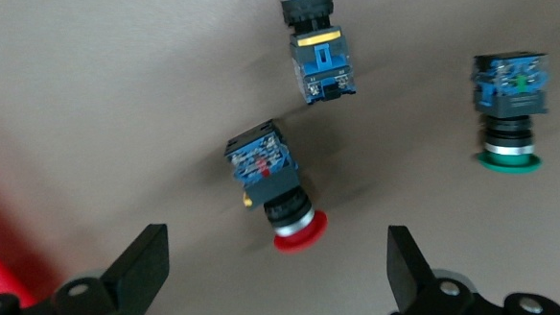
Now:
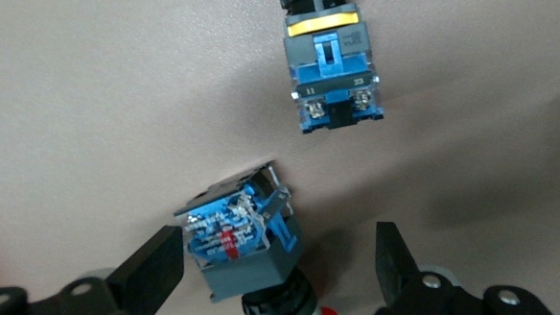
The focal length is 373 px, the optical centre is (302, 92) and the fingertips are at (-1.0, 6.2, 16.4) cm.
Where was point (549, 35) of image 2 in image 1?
[450, 33]
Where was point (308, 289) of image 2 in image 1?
[306, 196]
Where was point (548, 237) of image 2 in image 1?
[447, 156]
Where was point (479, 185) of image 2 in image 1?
[408, 127]
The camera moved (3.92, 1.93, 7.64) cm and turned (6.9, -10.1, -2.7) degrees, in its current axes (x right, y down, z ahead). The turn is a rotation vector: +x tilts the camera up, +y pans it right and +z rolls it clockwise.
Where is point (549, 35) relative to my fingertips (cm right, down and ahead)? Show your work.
Same point in image 1: (450, 33)
Lens distortion: small
Corrected for the turn = (450, 33) rotated by (-6.9, 10.1, 2.7) degrees = (532, 84)
Parallax in y = 84 - 35 = 49 px
Pixels from centre = 84 - 92 = -8 px
Depth = (focal length * move down - pixels from centre * move ahead) / parallax = (373 * 1.93 - (-8) * 7.64) / 49 = (719.89 - (-61.12)) / 49 = 781.01 / 49 = 15.9 cm
Right of the camera ≈ 10.7 cm
Down from the camera ≈ -2.5 cm
Offset = (right, down, depth) - fingertips = (10.7, -2.5, 15.9) - (-1.0, 6.2, 16.4) = (11.7, -8.7, -0.5) cm
Would the fingertips close on that exact spot? no
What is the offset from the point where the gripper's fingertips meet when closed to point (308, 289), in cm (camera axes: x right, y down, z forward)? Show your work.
Same point in image 1: (306, 196)
Lens distortion: small
Corrected for the turn = (306, 196) rotated by (-6.9, 10.1, 2.7) degrees = (368, 250)
Parallax in x = 368 - 308 = 60 px
Pixels from centre = 368 - 302 = 66 px
Depth = (focal length * move right - pixels from centre * move ahead) / parallax = (373 * 3.92 - 66 * 7.64) / 60 = (1462.16 - 504.24) / 60 = 957.92 / 60 = 16.0 cm
Right of the camera = (x - centre x) * depth / focal length = (308 - 302) * 16.0 / 373 = 0.3 cm
Down from the camera = (y - centre y) * depth / focal length = (289 - 92) * 16.0 / 373 = 8.5 cm
Offset = (right, down, depth) - fingertips = (0.3, 8.5, 16.0) - (-1.0, 6.2, 16.4) = (1.3, 2.3, -0.4) cm
Would the fingertips close on that exact spot? no
